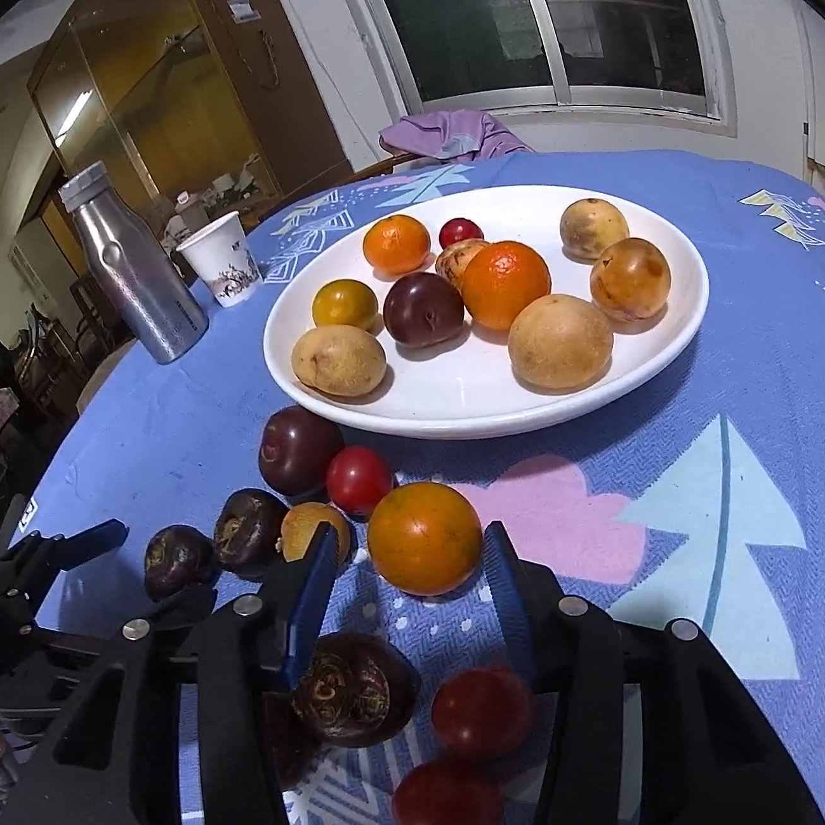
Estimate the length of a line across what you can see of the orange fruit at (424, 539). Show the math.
True size ≈ 3.6 cm
Edges: (424, 482), (424, 595)
Apparent size = 595 - 482 = 113 px
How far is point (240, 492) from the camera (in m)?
0.16
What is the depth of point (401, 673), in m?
0.10
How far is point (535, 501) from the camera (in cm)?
14.1
